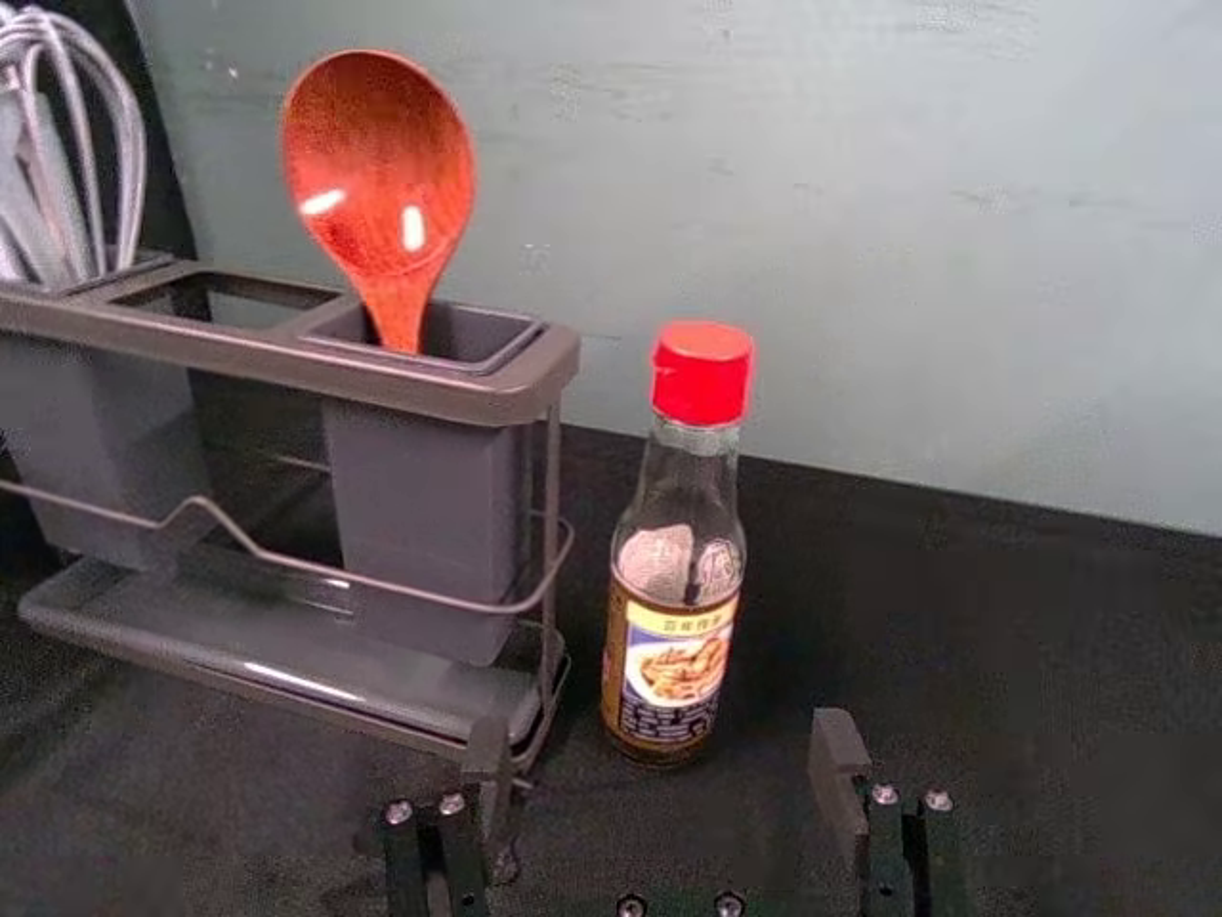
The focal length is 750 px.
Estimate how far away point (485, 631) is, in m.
0.261
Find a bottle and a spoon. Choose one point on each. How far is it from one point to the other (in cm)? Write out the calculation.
Bottle: at (680, 545), depth ~ 23.9 cm
Spoon: at (379, 161), depth ~ 24.2 cm
Offset in the image plane ~ 15.7 cm
Depth offset = 24.2 - 23.9 = 0.3 cm
Distance = sqrt(offset in the image plane**2 + depth offset**2) = sqrt(15.7**2 + 0.3**2) = 15.7 cm
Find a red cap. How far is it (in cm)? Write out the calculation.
Location: (701, 358)
Edge pixels: (655, 373), (749, 373)
Apparent size = 749 - 655 = 94 px
Real size ~ 2.7 cm
Depth = focal length * real size / apparent size = 750 * 2.7 / 94 = 21.5 cm
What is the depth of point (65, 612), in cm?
32.1
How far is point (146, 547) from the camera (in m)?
0.296
